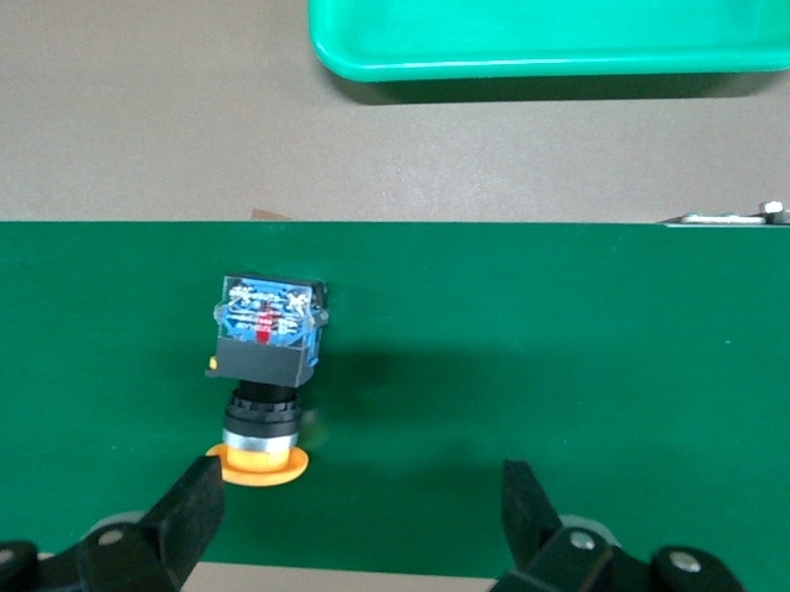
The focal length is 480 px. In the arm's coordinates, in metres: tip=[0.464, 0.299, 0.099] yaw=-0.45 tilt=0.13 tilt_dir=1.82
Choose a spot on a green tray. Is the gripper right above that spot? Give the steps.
Green tray: pixel (365, 40)
Spot straight below the gripper: (378, 439)
Error right in the picture ~ -0.012 m
Error up in the picture ~ 0.200 m
Picture right, in the arm's axes = (cos(yaw), sin(yaw)) = (cos(-0.45), sin(-0.45)) = (0.900, -0.435)
Picture up, in the arm's axes = (-sin(yaw), cos(yaw)) = (0.435, 0.900)
Move = error right * picture right + error up * picture up = -0.012 * (0.900, -0.435) + 0.200 * (0.435, 0.900) = (0.076, 0.185) m
Target = tip + move = (0.464, 0.299) + (0.076, 0.185) = (0.540, 0.484) m
Length of the move = sqrt(0.076**2 + 0.185**2) = 0.200 m
Lined up (within 0.02 m)? 0.200 >= 0.02, so no
